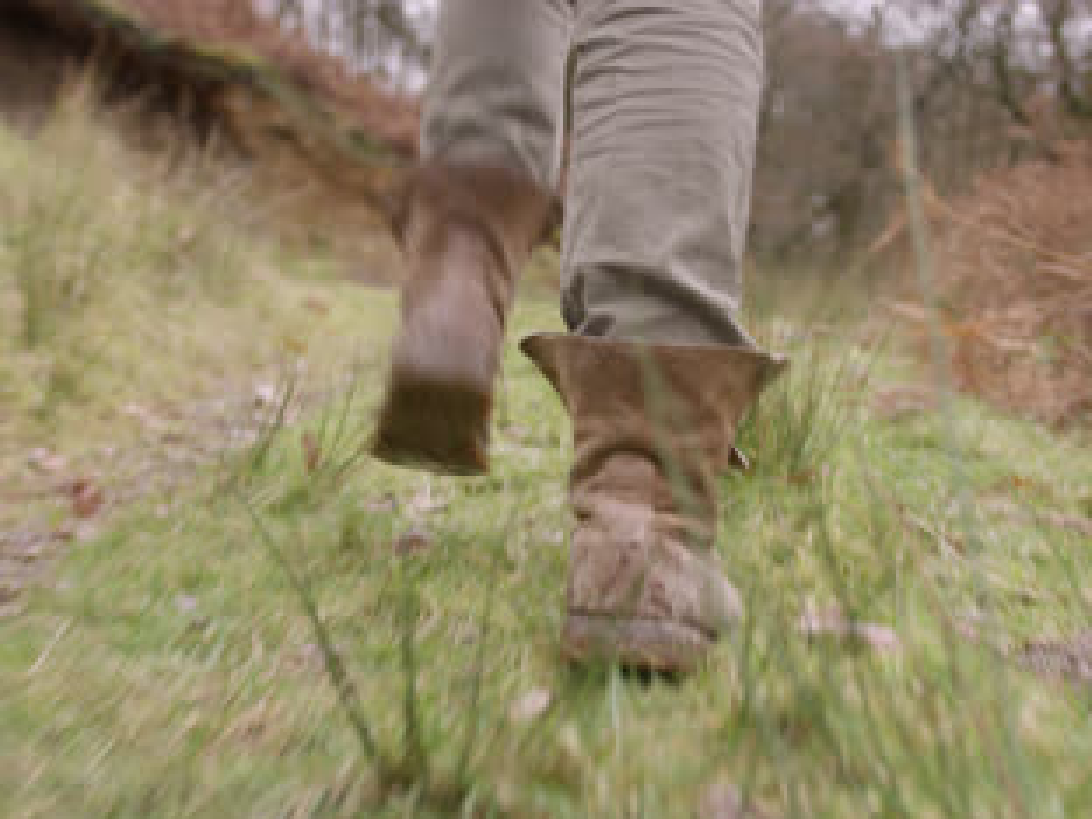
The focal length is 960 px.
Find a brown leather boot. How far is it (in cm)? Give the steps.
Position in the image: (649, 495)
Opposite edges: (645, 666), (652, 348)
Apparent size = sqrt((652 - 645)^2 + (666 - 348)^2) = 318 px
Physical size: about 19.7 cm
Distance = focal length * physical size / apparent size = 960 * 19.7 / 318 = 59.5 cm
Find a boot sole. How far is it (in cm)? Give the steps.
Position in the image: (635, 645)
Opposite edges: (561, 638), (708, 649)
Apparent size = sqrt((708 - 561)^2 + (649 - 638)^2) = 147 px
Physical size: about 8.2 cm
Distance = focal length * physical size / apparent size = 960 * 8.2 / 147 = 53.6 cm
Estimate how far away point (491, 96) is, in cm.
65.4
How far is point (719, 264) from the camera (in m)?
0.635
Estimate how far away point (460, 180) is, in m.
0.662
